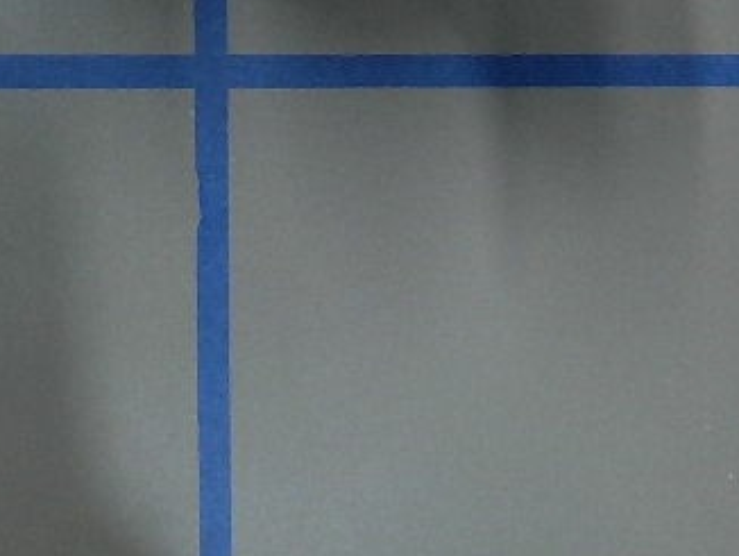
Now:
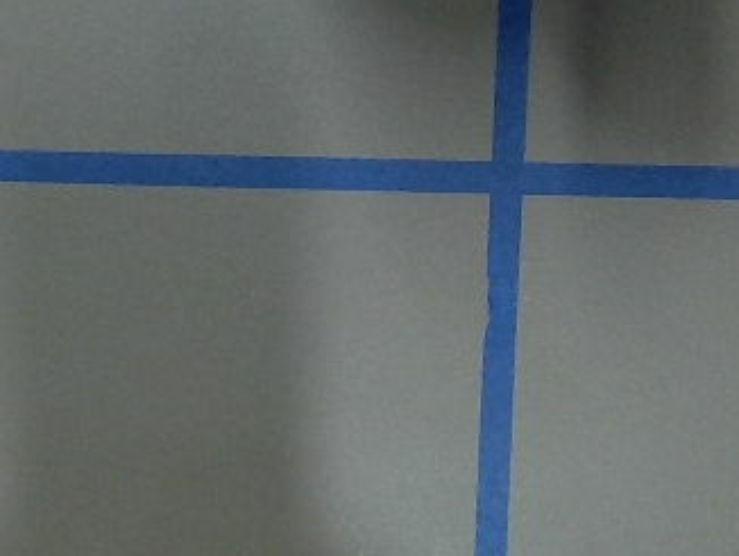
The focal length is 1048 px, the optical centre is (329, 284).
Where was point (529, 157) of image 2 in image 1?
[231, 50]
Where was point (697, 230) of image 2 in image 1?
[400, 118]
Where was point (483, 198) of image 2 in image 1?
[189, 93]
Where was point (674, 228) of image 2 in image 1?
[378, 117]
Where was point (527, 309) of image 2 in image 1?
[238, 205]
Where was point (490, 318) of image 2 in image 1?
[202, 215]
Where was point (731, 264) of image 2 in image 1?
[434, 151]
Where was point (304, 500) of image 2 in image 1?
[21, 412]
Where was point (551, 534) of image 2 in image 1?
[274, 431]
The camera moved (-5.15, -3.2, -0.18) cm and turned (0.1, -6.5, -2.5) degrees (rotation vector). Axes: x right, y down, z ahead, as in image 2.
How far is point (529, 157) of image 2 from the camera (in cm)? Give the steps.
Same point in image 1: (231, 50)
Lens distortion: small
Without the rotation = (231, 50) rotated by (-0.1, 6.5, 2.5) degrees = (360, 51)
Parallax in x = 360 - 529 = -169 px
Pixels from centre = 360 - 329 = 31 px
Depth = (focal length * move right - pixels from centre * move ahead) / parallax = (1048 * (-5.15) - 31 * (-0.18)) / (-169) = (-5397.2 - (-5.58)) / (-169) = -5391.62 / (-169) = 31.9 cm
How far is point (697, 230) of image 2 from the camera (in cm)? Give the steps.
Same point in image 1: (400, 118)
Lens distortion: small
Without the rotation = (400, 118) rotated by (-0.1, 6.5, 2.5) degrees = (528, 123)
Parallax in x = 528 - 697 = -169 px
Pixels from centre = 528 - 329 = 199 px
Depth = (focal length * move right - pixels from centre * move ahead) / parallax = (1048 * (-5.15) - 199 * (-0.18)) / (-169) = (-5397.2 - (-35.82)) / (-169) = -5361.38 / (-169) = 31.7 cm
